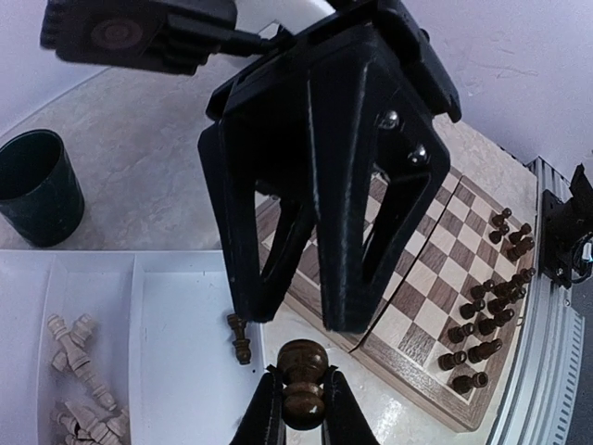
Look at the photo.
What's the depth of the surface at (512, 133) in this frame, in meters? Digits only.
0.564

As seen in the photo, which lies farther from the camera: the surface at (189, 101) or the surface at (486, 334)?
surface at (189, 101)

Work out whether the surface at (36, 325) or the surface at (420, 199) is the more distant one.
surface at (36, 325)

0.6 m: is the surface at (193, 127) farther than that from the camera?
No.

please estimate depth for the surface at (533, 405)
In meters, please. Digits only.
0.262

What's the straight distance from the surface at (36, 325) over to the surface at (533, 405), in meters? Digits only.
0.517

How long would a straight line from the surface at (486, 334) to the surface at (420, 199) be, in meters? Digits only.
0.254

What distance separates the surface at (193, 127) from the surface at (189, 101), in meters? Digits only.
0.058

